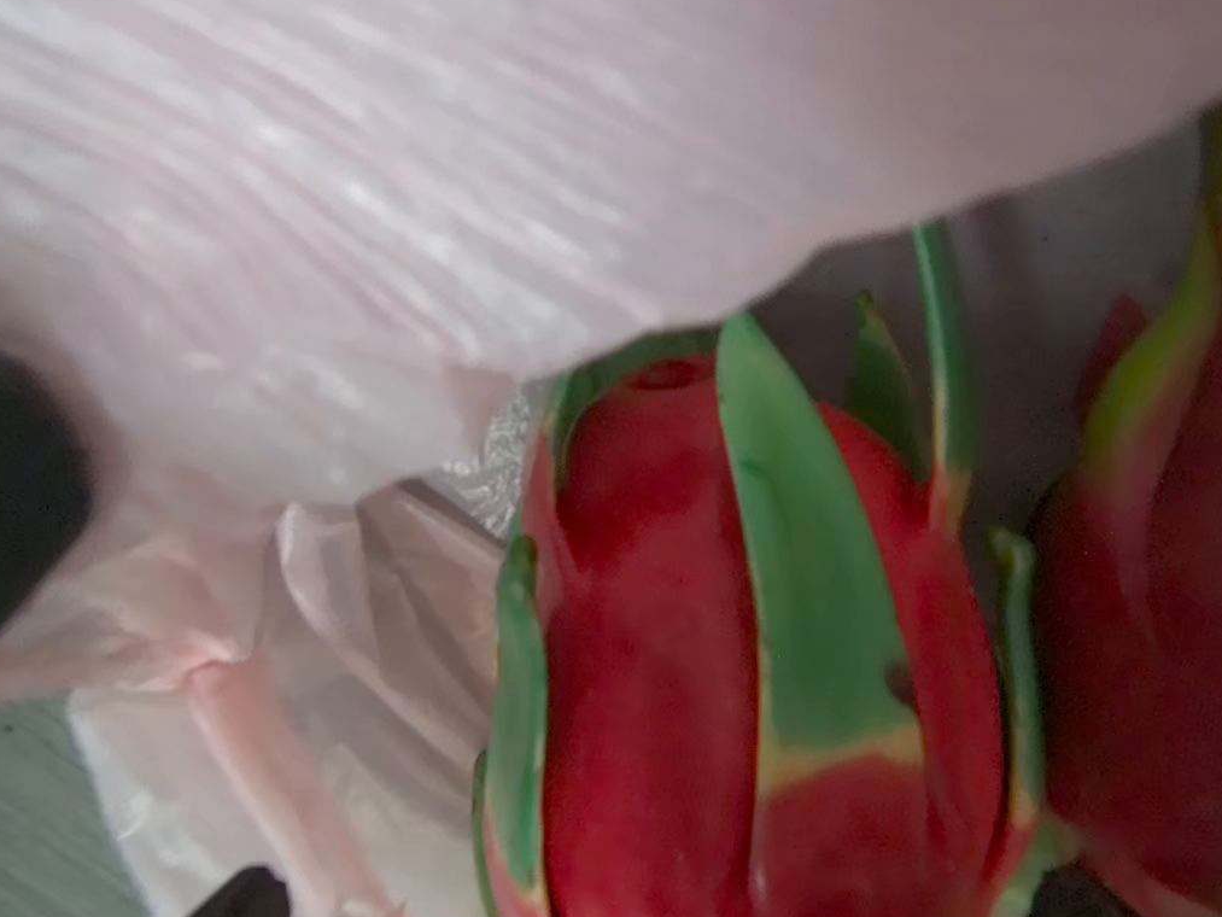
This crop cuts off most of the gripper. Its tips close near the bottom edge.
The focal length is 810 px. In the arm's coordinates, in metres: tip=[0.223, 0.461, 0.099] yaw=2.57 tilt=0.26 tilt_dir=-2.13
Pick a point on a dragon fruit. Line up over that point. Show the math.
Dragon fruit: at (762, 759)
Where the gripper would land: (691, 902)
Error right in the image ≈ 0.007 m
Error up in the image ≈ 0.020 m
Image right, in the arm's axes = (cos(yaw), sin(yaw)) = (cos(2.57), sin(2.57)) = (-0.841, 0.541)
Image up, in the arm's axes = (-sin(yaw), cos(yaw)) = (-0.541, -0.841)
Move = error right × image right + error up × image up = 0.007 × (-0.841, 0.541) + 0.020 × (-0.541, -0.841) = (-0.017, -0.013) m
Goal = tip + move = (0.223, 0.461) + (-0.017, -0.013) = (0.206, 0.448) m
Length of the move = √((-0.017)² + (-0.013)²) = 0.021 m
Already lined up (within 0.02 m)? 0.021 ≥ 0.02, so no
